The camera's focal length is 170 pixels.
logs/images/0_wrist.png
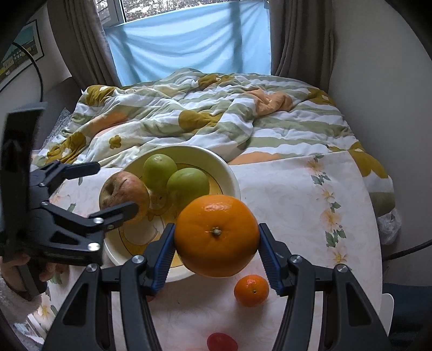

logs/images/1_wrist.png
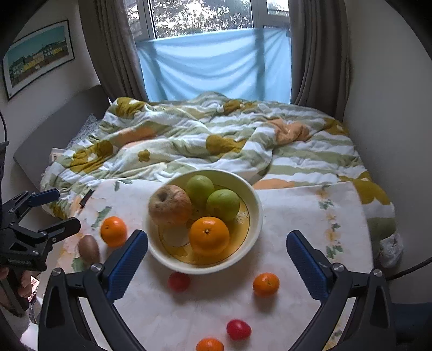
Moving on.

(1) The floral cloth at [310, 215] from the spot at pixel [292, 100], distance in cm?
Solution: ~122.2 centimetres
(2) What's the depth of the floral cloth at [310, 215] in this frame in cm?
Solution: ~26.6 centimetres
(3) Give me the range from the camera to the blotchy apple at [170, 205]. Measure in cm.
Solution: ~23.3 centimetres
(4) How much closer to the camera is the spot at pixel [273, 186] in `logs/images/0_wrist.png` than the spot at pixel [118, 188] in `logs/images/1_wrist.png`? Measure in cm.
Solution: 14.0 centimetres
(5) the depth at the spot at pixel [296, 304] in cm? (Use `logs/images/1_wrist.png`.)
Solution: ~17.2 centimetres
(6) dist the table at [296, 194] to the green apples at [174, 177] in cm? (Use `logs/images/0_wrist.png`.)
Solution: ~17.1 centimetres
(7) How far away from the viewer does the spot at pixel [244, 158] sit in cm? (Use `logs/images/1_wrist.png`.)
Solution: ~55.8 centimetres
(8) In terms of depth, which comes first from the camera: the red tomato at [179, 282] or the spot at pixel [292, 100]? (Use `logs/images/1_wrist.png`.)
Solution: the red tomato at [179, 282]
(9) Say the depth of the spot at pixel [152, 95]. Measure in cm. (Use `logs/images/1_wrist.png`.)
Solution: ~135.7 centimetres
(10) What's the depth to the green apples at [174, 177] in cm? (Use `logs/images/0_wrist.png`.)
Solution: ~19.4 centimetres
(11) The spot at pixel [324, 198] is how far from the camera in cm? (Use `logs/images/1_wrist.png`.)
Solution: ~28.8 centimetres
